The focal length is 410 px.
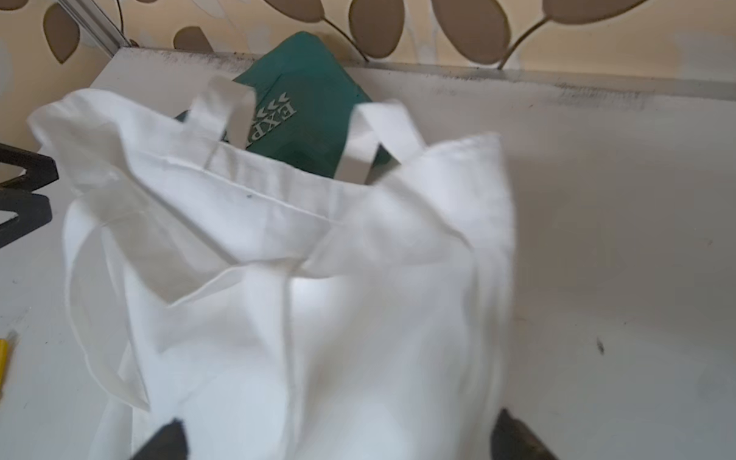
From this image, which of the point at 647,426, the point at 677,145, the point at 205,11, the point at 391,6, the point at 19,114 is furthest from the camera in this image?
the point at 19,114

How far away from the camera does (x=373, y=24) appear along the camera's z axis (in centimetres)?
44.2

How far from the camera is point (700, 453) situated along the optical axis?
0.26m

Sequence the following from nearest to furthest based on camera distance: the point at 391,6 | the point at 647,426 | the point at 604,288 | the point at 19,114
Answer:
the point at 647,426 < the point at 604,288 < the point at 391,6 < the point at 19,114

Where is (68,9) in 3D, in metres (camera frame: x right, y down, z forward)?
(-0.504, -0.346, 0.632)

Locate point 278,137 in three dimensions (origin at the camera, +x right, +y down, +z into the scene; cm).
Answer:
(-8.9, -8.6, 39.4)

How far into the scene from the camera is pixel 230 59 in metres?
0.56

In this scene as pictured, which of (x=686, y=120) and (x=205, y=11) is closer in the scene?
(x=686, y=120)

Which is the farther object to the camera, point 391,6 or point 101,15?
point 101,15

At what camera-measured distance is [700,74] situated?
389 millimetres

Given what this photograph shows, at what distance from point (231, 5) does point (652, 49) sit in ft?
1.47

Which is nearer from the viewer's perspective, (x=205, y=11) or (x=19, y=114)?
(x=205, y=11)

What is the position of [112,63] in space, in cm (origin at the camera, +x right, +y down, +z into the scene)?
(-44.2, -26.8, 65.9)

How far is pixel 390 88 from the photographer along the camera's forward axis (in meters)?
0.46

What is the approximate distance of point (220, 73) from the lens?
0.56 meters

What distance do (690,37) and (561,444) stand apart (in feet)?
1.08

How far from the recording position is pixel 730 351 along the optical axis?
0.902 feet

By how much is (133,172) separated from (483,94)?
1.069 feet

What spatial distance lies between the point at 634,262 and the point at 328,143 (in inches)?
9.91

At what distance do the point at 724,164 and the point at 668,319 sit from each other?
0.411 ft

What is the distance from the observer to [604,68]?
1.343 ft

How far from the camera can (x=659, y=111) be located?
0.36m

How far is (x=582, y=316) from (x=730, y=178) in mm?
146
